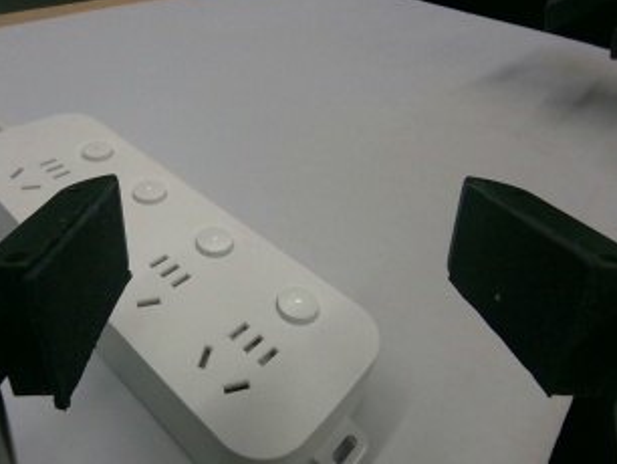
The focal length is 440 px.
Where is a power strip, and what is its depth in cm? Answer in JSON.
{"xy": [238, 345], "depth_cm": 13.9}
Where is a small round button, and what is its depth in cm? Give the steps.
Position in the image: (297, 307)
Opposite edges: (277, 305), (317, 305)
Apparent size = 317 − 277 = 40 px
True size ≈ 1.4 cm
Distance = focal length × true size ÷ apparent size = 440 × 1.4 ÷ 40 = 15.4 cm
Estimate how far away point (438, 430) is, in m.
0.15
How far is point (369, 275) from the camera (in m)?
0.21
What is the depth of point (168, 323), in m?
0.14
